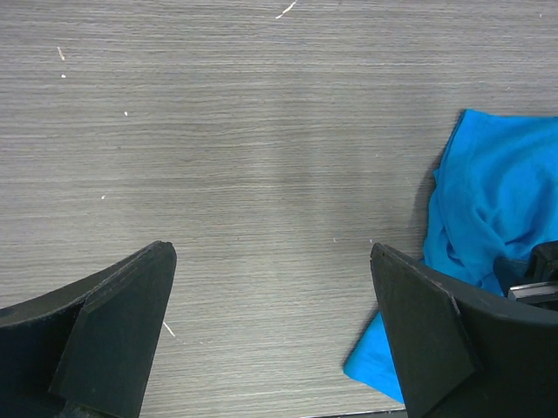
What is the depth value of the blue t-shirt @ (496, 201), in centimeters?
The camera sees the blue t-shirt @ (496, 201) at a depth of 27.3 cm.
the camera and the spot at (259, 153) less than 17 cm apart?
no
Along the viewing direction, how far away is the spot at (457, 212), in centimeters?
Looking through the camera, the spot at (457, 212) is about 28.1 cm away.
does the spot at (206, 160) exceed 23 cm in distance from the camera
yes
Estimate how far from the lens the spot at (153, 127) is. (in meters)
Seen from the camera, the spot at (153, 127) lies at a depth of 0.285 m.
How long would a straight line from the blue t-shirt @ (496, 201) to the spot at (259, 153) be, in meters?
Measured point to point, the blue t-shirt @ (496, 201) and the spot at (259, 153) are 0.198 m apart.
